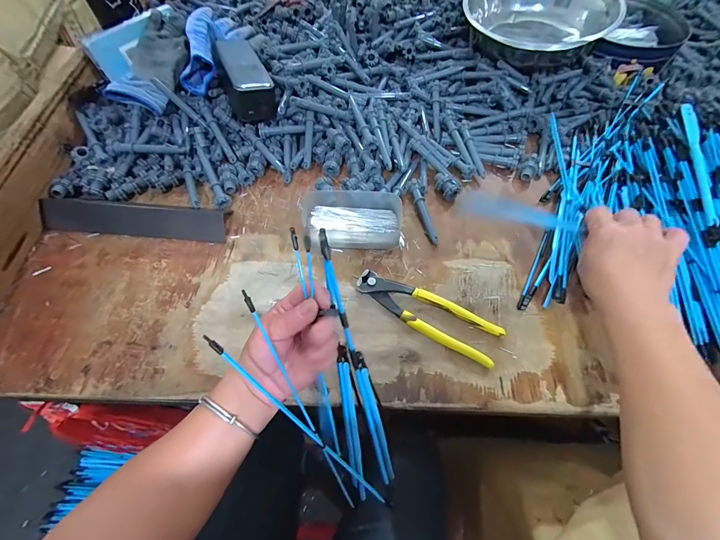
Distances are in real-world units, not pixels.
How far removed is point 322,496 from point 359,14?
115.2cm

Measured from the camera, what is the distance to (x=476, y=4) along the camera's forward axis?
0.558 meters

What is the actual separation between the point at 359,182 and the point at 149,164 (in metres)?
0.289

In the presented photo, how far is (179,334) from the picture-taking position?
14.34 inches

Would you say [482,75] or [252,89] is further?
[482,75]

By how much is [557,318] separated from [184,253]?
1.451 ft

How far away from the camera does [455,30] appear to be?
59.7 cm

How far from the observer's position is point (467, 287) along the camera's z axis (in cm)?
39.9

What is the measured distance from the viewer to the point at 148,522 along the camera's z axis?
0.854ft

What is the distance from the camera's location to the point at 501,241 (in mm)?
436

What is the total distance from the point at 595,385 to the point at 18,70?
7.021ft

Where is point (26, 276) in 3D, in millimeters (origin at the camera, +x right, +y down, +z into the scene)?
(-395, 7, 401)

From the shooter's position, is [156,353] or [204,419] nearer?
[204,419]

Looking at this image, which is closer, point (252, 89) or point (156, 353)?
point (156, 353)

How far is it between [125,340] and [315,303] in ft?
0.781

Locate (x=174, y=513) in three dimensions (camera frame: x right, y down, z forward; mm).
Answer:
(-147, 193, 269)

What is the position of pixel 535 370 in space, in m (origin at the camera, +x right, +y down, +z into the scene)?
(0.183, 0.105, 0.352)

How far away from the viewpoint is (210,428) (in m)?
0.293

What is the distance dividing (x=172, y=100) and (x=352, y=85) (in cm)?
26.2

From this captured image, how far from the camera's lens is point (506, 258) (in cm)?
42.1

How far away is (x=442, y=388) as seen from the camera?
1.117 feet

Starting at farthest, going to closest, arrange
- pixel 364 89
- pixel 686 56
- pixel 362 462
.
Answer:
pixel 686 56, pixel 364 89, pixel 362 462

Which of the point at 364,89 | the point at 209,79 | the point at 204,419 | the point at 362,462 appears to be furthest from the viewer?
the point at 364,89
